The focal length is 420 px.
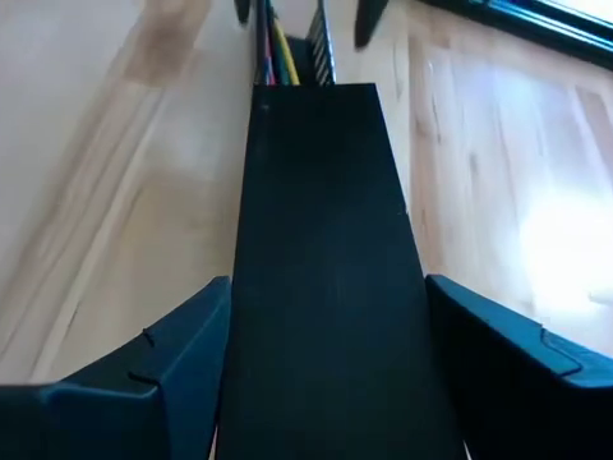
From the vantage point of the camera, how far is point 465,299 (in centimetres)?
8.8

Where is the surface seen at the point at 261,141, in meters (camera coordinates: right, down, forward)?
(-0.015, -0.029, 0.134)

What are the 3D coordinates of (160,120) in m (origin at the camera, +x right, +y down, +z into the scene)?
(-0.097, -0.072, 0.272)

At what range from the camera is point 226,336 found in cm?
8.9

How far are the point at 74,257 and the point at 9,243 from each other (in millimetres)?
32

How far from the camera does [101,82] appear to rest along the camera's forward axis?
272 mm

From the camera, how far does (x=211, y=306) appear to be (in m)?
0.08

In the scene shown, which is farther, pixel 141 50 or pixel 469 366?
pixel 141 50

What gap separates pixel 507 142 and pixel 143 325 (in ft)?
1.07

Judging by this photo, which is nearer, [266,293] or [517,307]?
[266,293]

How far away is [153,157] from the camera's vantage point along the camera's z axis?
0.844ft

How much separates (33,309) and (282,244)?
16.2cm

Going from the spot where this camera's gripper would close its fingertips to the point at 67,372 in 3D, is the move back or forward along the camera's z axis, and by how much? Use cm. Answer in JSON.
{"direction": "forward", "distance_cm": 8.3}

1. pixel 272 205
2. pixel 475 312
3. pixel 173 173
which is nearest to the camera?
pixel 475 312

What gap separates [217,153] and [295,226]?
0.580 ft

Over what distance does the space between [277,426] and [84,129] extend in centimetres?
23.9

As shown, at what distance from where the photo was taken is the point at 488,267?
289mm

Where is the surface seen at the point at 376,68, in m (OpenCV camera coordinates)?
(0.061, -0.141, 0.360)

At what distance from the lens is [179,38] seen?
0.31 meters

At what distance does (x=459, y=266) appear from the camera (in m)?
0.28

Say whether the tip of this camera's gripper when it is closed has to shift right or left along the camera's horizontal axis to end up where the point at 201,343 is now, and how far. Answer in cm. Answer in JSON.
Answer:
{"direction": "left", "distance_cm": 2.9}

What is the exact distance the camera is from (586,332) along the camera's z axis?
10.91 inches

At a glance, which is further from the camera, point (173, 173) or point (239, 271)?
point (173, 173)

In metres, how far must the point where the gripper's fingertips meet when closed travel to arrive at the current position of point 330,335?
0.02

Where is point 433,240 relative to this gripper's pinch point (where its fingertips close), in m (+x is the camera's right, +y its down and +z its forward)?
(0.079, -0.011, 0.179)

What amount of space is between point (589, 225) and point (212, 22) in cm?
34.5

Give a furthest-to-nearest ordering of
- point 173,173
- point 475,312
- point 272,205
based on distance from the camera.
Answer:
point 173,173
point 272,205
point 475,312
